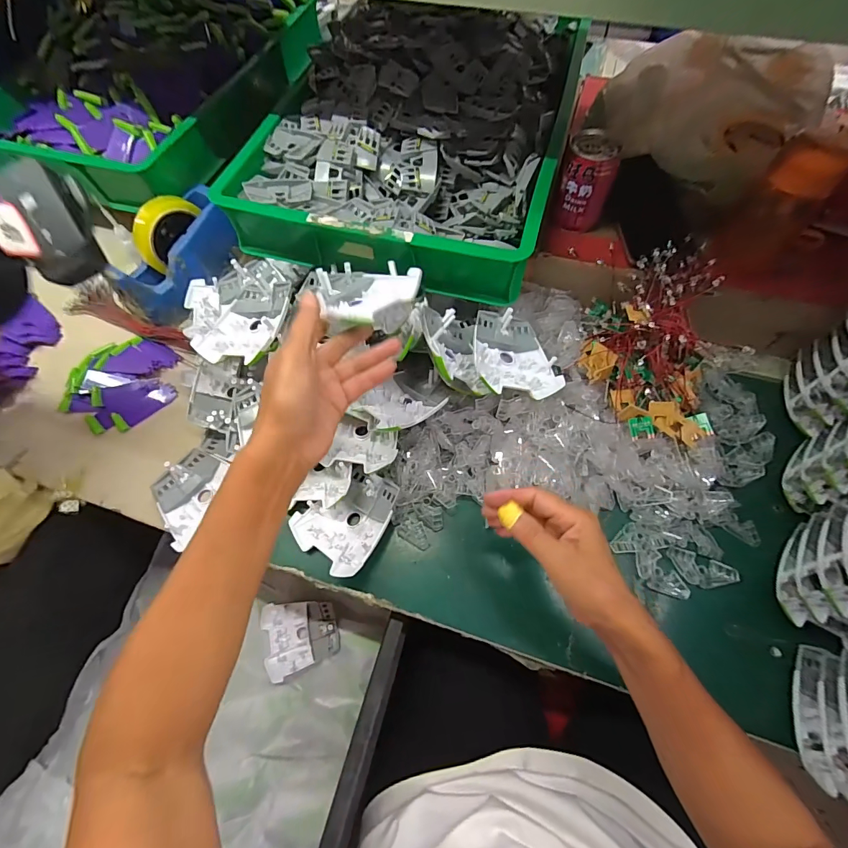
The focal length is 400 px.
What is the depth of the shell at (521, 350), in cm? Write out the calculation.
Edge pixels: (481, 310), (538, 400)
Physical size ≈ 11.8 cm
Size in pixels = √((538 − 481)² + (400 − 310)²) = 107 px
Depth = focal length × physical size / size in pixels = 400 × 11.8 / 107 = 44.1 cm
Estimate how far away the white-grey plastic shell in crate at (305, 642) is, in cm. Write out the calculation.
Edge pixels: (280, 604), (280, 684)
Physical size ≈ 12.0 cm
Size in pixels = 684 − 604 = 80 px
Depth = focal length × physical size / size in pixels = 400 × 12.0 / 80 = 60.0 cm
